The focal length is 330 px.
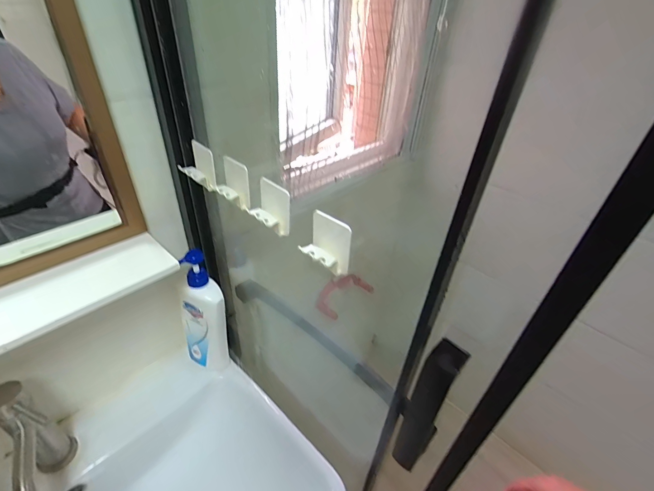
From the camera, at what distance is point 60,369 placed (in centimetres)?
58.4

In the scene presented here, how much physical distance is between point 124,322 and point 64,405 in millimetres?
159

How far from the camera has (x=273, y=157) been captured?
0.68 meters

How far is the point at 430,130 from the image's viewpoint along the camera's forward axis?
99.6cm

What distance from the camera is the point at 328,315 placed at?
1.09 m

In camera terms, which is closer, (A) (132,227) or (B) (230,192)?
(B) (230,192)

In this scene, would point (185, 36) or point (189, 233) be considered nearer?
point (185, 36)

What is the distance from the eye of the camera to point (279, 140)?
670 mm

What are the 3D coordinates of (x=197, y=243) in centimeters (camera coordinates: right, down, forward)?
(-23.8, -0.3, 61.1)

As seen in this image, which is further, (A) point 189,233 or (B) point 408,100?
(B) point 408,100

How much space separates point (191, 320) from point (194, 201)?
0.23 meters

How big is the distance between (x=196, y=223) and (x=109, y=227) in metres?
0.14

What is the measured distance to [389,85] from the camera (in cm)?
108.4

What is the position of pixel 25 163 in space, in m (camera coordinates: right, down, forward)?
(-0.794, -0.217, 0.878)

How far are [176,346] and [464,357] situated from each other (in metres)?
0.58

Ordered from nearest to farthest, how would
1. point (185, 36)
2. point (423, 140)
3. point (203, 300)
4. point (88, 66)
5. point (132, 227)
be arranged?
point (88, 66) < point (185, 36) < point (132, 227) < point (203, 300) < point (423, 140)

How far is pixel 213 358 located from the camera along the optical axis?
2.208ft

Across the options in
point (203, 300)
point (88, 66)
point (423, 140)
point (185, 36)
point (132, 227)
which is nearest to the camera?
point (88, 66)

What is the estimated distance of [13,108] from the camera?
822mm

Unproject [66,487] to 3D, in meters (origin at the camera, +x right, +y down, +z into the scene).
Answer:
(-0.418, 0.387, 0.534)

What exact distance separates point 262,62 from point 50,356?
0.62 m

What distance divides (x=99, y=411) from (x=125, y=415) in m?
0.04

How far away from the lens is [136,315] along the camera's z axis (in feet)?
2.16
